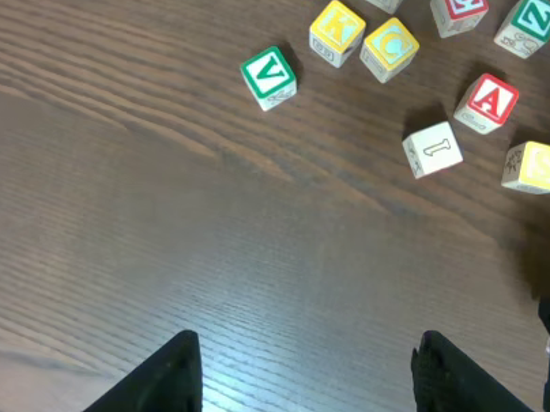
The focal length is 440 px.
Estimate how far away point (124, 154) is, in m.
0.341
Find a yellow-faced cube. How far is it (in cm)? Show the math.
Location: (338, 25)
Edge pixels: (320, 53), (352, 13)
Apparent span = sqrt((352 - 320)^2 + (53 - 13)^2) = 51 px
Physical span: about 3.6 cm
Depth = focal length * physical span / apparent span = 440 * 3.6 / 51 = 31.1 cm
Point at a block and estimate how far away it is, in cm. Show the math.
Location: (535, 166)
Edge pixels: (530, 191), (539, 143)
Apparent span = sqrt((539 - 530)^2 + (191 - 143)^2) = 49 px
Physical span: about 3.4 cm
Depth = focal length * physical span / apparent span = 440 * 3.4 / 49 = 30.5 cm
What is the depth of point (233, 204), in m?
0.337
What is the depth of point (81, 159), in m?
0.341
